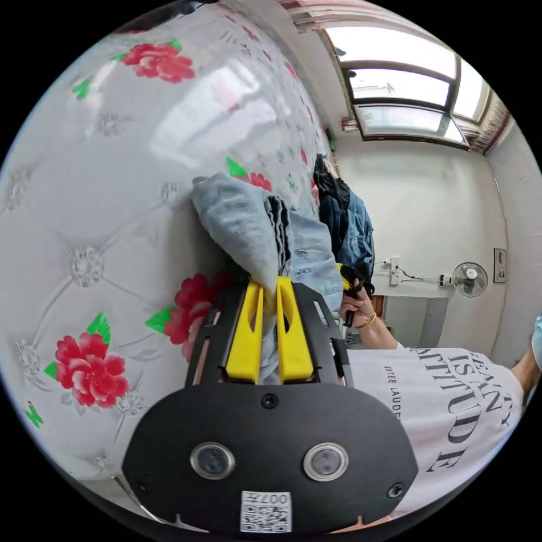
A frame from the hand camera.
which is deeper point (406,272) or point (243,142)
point (406,272)

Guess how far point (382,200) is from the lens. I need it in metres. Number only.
2.21

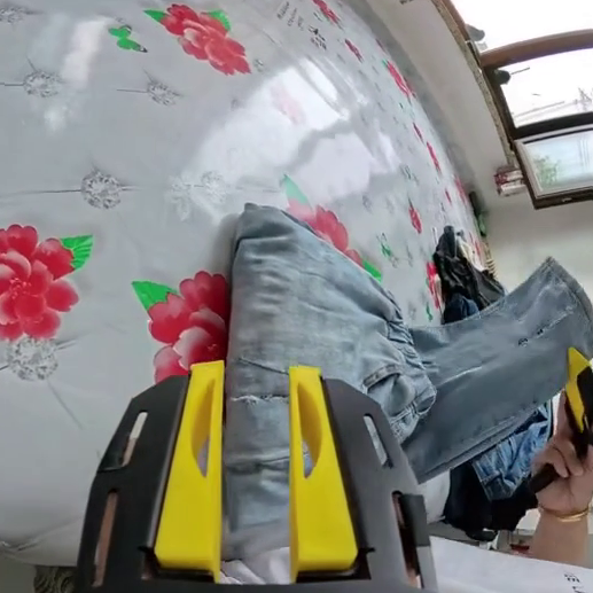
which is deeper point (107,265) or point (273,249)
point (273,249)

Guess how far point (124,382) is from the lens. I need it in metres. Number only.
0.28

